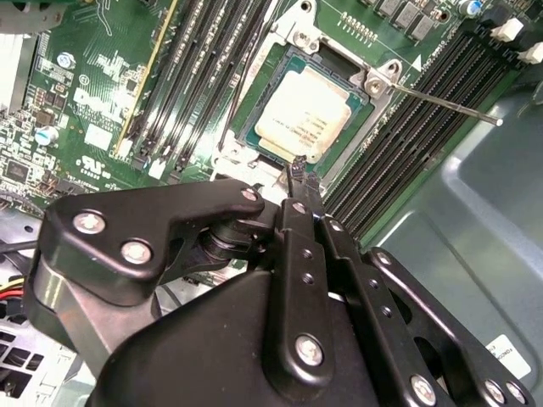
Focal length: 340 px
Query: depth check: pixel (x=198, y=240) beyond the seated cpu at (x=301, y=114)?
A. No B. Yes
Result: A.
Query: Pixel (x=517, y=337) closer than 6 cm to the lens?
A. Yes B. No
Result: B.
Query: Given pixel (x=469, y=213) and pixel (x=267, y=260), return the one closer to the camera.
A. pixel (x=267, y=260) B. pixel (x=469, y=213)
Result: A.
